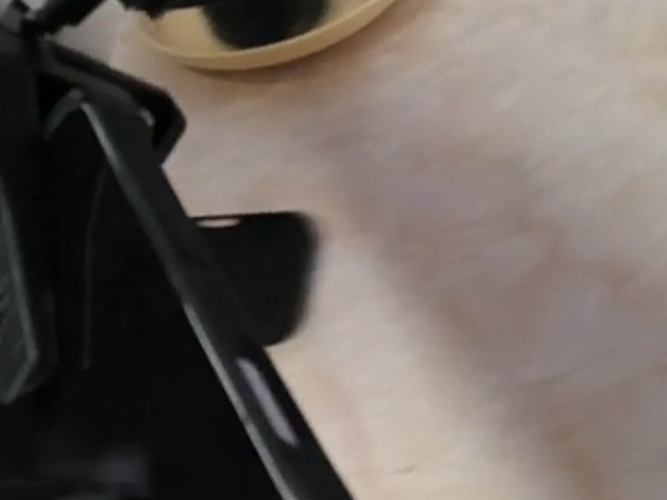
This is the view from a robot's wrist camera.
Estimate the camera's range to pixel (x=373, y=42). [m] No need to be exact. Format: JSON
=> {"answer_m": 0.58}
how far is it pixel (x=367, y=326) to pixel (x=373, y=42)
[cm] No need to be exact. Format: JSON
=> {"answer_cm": 21}
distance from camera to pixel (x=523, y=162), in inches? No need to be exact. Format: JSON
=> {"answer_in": 19}
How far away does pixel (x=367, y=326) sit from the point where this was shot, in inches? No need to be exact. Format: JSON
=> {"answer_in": 17}
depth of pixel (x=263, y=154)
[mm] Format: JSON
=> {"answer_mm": 534}
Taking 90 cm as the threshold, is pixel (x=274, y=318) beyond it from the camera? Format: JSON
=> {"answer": false}
